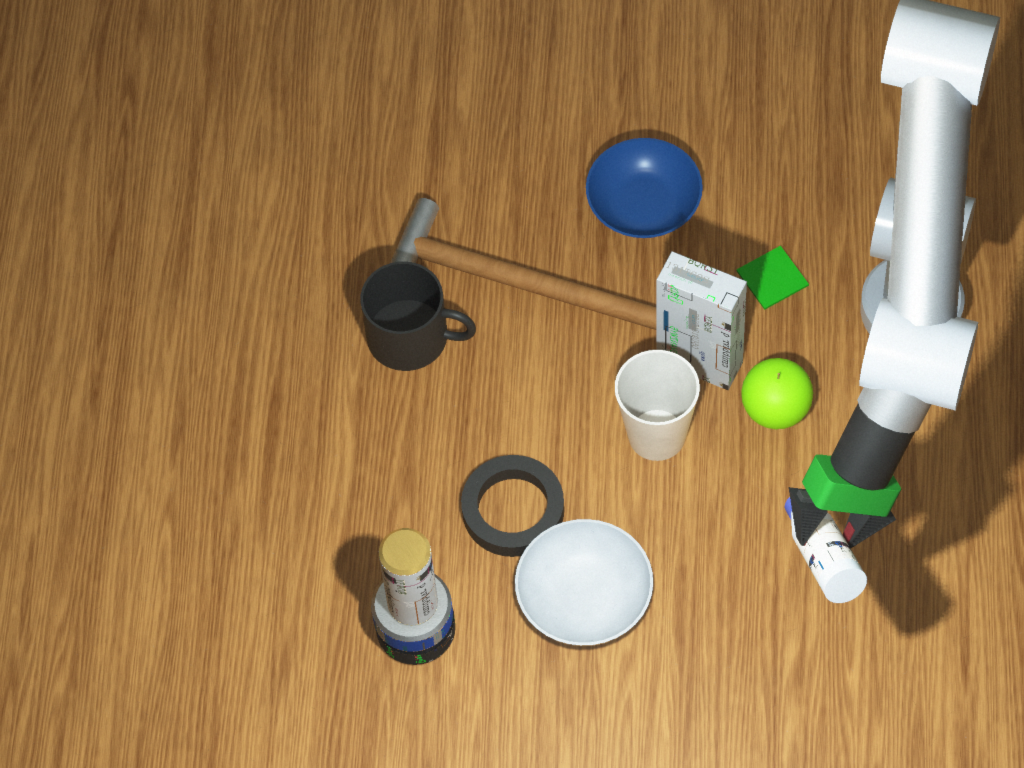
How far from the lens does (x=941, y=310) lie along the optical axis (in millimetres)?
3143

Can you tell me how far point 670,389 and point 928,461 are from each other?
11.50 inches

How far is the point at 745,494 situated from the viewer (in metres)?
3.62

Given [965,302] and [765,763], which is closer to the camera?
[765,763]

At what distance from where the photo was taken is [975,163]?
380.5 centimetres

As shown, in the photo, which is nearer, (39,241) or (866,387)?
(866,387)

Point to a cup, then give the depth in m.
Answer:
[657, 402], 3.656 m

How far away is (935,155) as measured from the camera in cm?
313.2

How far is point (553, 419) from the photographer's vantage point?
144.57 inches

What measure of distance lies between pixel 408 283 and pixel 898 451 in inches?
28.54

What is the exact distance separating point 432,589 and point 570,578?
20.0 centimetres

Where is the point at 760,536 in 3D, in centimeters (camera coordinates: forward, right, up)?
(359.6, 26.8, -16.5)

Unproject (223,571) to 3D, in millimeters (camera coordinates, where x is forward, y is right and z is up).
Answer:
(3601, -312, -203)

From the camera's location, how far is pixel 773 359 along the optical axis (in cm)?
362.7

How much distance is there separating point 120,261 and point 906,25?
1.07 meters

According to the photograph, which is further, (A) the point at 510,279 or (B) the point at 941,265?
(A) the point at 510,279

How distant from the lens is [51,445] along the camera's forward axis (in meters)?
3.68

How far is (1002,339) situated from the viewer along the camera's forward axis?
3.70 meters
